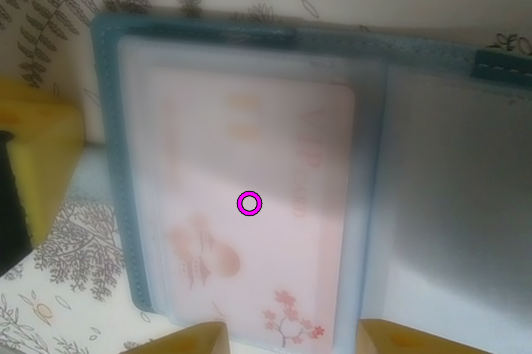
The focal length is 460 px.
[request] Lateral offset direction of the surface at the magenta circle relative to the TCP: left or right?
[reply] left
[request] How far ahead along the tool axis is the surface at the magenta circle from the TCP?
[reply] 38 mm
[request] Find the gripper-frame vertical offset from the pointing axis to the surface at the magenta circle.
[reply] up: 11 mm
